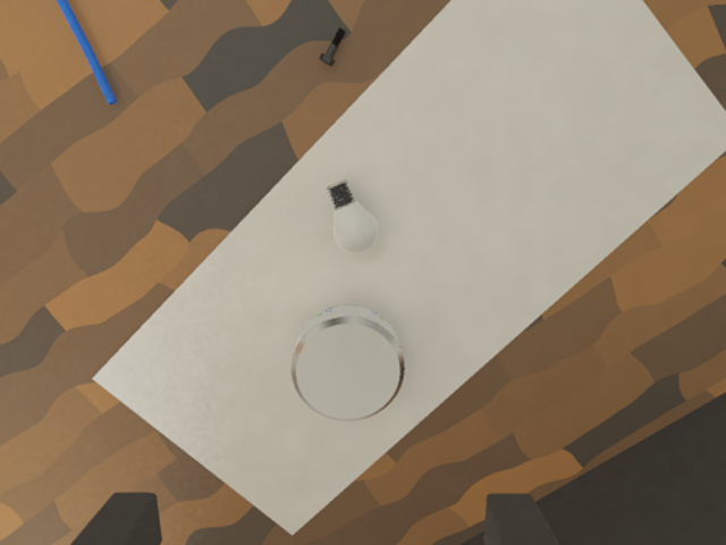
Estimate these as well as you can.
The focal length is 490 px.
teleop check: sideways distance from claw to the spot at x=430, y=206, in metres?

0.055 meters right

How far forward of the tool tip is the bolt at x=332, y=48, along the tool axis, in metres?

0.279 meters

How far left or right of the fingertips is the spot at x=474, y=273, in metres?

0.091 meters right

How far forward is the bulb at x=352, y=220, measured from the fingertips along where the gripper points, in metres?

0.258 meters

Looking at this wrist-camera photo, should the end effector go up or down to be pointed right at the bulb at x=352, y=220?

up

What is the projected distance from the fingertips to the can at x=347, y=363 along the approach direction, in metres?

0.253 meters

Is the arm lined up on the can at x=347, y=363, give or take 0.05 meters? True or false?

false

